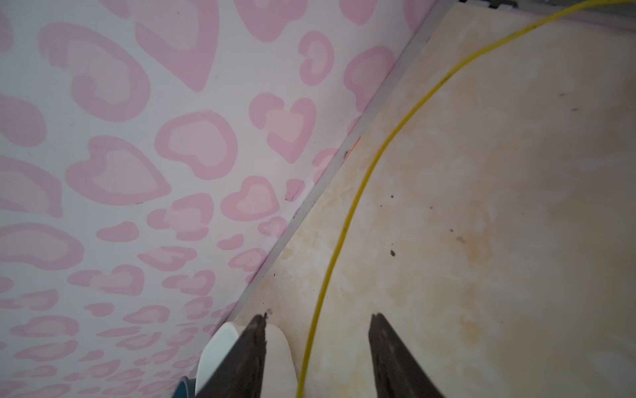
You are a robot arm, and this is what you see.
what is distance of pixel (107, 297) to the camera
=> Depth: 30.4 centimeters.
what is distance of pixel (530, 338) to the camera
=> Close to 11.8 centimeters.
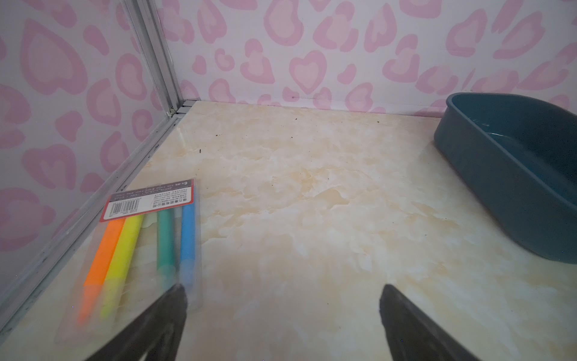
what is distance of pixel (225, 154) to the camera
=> Depth: 30.9 centimeters.
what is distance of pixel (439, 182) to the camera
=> Close to 27.8 centimeters.
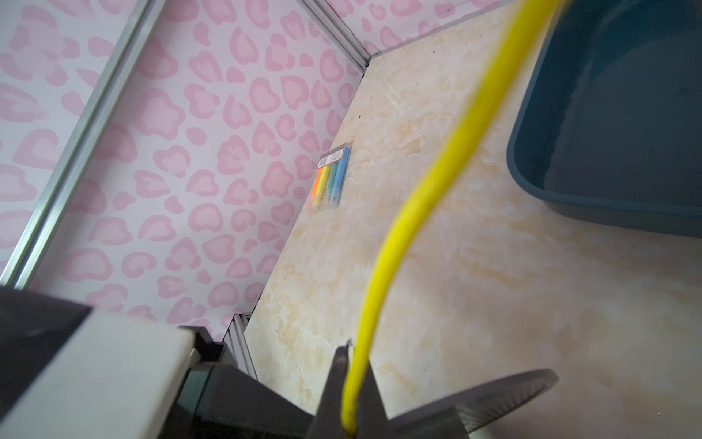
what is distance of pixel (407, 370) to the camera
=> Depth: 27.5 centimeters.
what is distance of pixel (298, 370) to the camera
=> Close to 40.5 centimeters.
